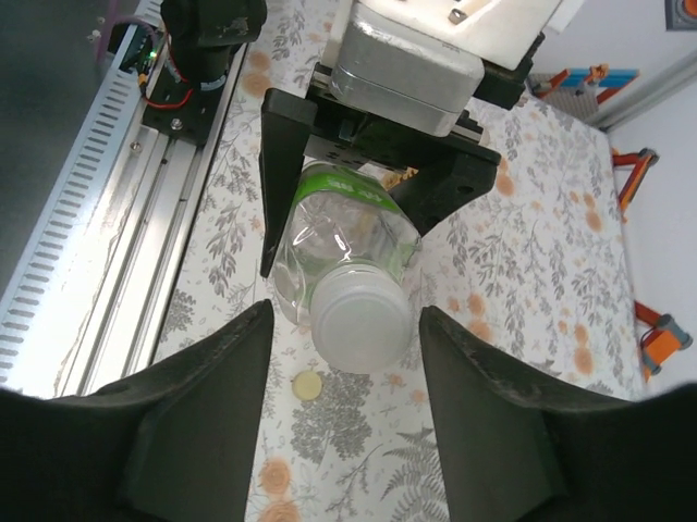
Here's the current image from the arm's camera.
Suppose a laser rangefinder on the camera measures both. Which reflection returns later, the white cap at pixel (359, 321) or the small yellowish cap at pixel (310, 384)? Return JSON.
=> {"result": "the small yellowish cap"}
If a robot cleared objects in order of distance from the camera, farthest first, would the small yellowish cap at pixel (310, 384) be cleared before the white cap at pixel (359, 321)? Return JSON.
=> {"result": "yes"}
